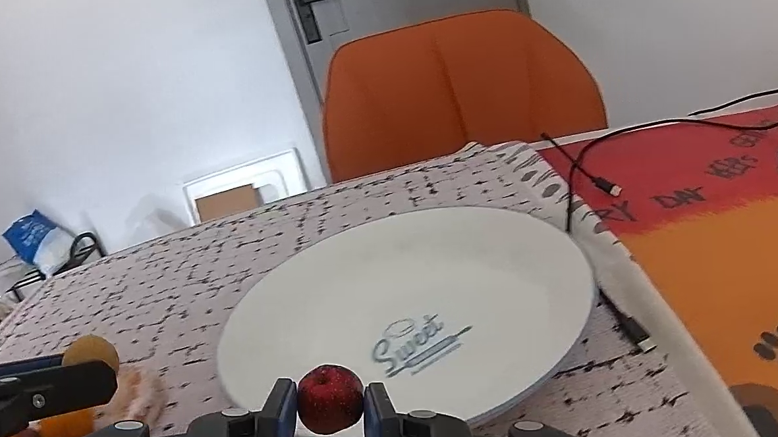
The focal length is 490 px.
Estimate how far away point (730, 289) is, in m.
0.23
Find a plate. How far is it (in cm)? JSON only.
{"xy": [456, 307], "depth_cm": 28.6}
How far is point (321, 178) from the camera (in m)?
1.80
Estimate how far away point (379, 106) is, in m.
0.74
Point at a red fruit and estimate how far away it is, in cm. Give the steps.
Position in the image: (328, 393)
Edge pixels: (330, 364), (330, 434)
Size in the image = 434 - 364 = 70 px
Actual size ≈ 2.0 cm
Depth = focal length × actual size / size in the image = 490 × 2.0 / 70 = 14.0 cm
